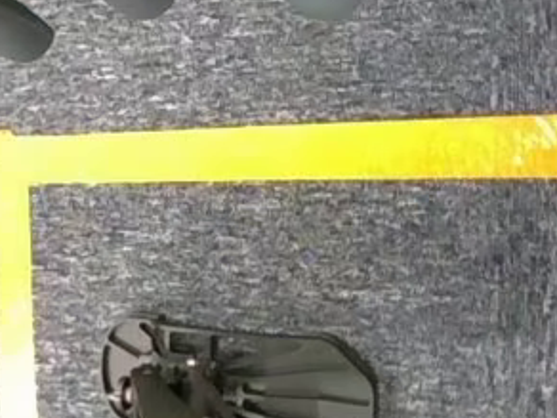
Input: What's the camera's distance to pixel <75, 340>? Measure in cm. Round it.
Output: 73 cm.
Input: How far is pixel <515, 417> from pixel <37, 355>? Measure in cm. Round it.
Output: 41 cm.
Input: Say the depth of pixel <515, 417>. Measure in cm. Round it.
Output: 63 cm.
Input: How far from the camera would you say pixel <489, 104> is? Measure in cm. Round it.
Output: 61 cm.
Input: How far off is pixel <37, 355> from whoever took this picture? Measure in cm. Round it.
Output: 75 cm.
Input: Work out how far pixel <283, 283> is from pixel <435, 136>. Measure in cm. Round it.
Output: 16 cm.
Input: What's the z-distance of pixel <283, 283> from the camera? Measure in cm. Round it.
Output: 67 cm.
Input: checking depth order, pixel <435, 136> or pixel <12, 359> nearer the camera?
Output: Pixel <435, 136>.
